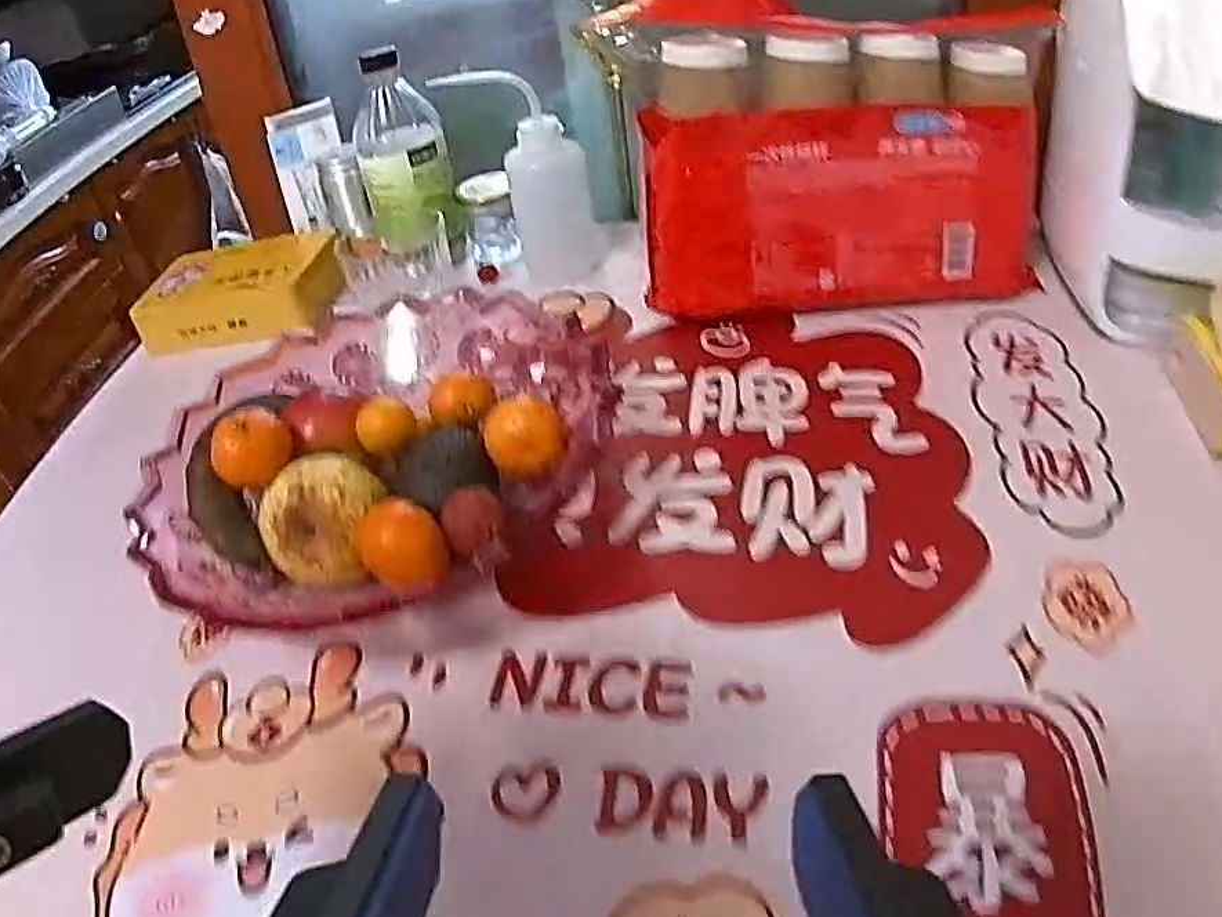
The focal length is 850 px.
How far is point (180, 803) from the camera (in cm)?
36.0
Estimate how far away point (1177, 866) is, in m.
0.283
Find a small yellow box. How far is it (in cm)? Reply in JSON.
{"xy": [269, 285], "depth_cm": 60.8}
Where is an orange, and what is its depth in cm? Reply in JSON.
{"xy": [401, 547], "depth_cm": 38.0}
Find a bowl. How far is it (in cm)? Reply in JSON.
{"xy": [392, 347], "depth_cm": 51.5}
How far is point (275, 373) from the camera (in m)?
0.497
